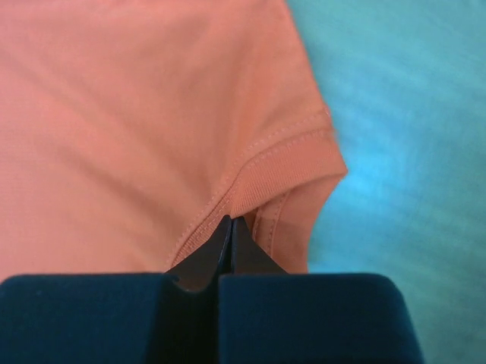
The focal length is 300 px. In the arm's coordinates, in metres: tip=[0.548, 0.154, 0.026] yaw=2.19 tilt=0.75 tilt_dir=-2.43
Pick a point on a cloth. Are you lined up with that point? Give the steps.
Cloth: at (164, 117)
Going straight down, the gripper lands at: (234, 222)
Offset right in the image ≈ -0.032 m
Offset up in the image ≈ 0.053 m
Image right, in the arm's axes = (cos(yaw), sin(yaw)) = (cos(2.19), sin(2.19)) = (-0.580, 0.814)
Image up, in the arm's axes = (-sin(yaw), cos(yaw)) = (-0.814, -0.580)
Move = offset right × image right + offset up × image up = -0.032 × (-0.580, 0.814) + 0.053 × (-0.814, -0.580) = (-0.025, -0.057) m
New position = tip + move = (0.548, 0.154) + (-0.025, -0.057) = (0.523, 0.097) m
Length of the move = √((-0.025)² + (-0.057)²) = 0.062 m
Lined up (within 0.02 m)? 0.062 ≥ 0.02, so no
